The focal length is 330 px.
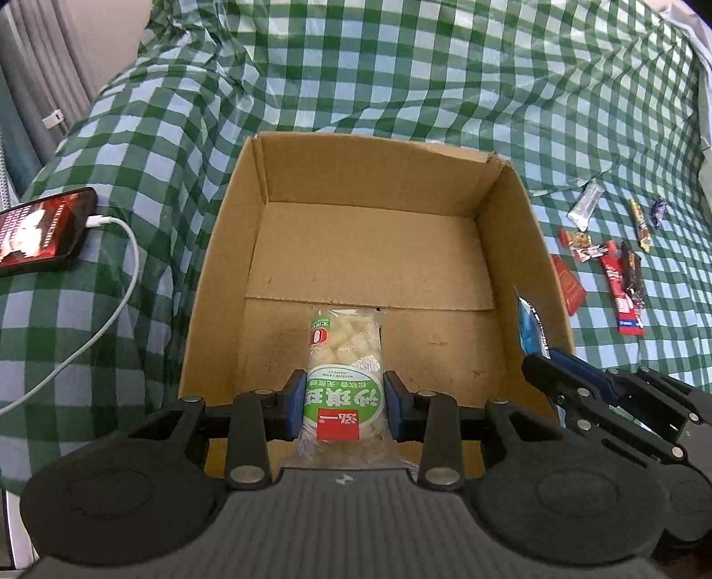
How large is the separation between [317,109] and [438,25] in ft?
0.846

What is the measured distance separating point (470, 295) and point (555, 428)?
277 millimetres

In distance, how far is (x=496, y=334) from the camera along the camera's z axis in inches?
12.55

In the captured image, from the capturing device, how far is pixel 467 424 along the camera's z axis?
0.296 feet

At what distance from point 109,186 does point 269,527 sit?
31.9cm

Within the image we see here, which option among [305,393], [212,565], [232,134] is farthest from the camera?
[232,134]

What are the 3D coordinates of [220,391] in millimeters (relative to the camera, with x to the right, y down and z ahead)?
(-100, 75, 241)

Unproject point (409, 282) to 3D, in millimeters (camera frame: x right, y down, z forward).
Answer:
(65, -15, 342)

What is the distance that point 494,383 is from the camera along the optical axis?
0.295 metres

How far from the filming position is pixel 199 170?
37.2cm

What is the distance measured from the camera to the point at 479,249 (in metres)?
0.366

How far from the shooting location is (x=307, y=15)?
382mm

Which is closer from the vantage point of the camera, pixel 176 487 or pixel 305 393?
pixel 176 487

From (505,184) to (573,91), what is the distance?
0.370 m

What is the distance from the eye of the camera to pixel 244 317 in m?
0.310

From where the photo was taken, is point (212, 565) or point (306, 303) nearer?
point (212, 565)

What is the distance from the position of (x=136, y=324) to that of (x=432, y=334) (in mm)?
278

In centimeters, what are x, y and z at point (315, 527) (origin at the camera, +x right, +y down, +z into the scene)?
(-0.5, 3.8, 4.5)

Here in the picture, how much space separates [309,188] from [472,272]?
0.676 ft

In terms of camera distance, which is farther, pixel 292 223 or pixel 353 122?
pixel 353 122

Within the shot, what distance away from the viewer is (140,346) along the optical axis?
251 millimetres

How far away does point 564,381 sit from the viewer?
0.138 meters

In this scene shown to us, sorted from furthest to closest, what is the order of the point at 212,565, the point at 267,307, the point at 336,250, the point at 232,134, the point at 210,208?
the point at 232,134, the point at 210,208, the point at 336,250, the point at 267,307, the point at 212,565
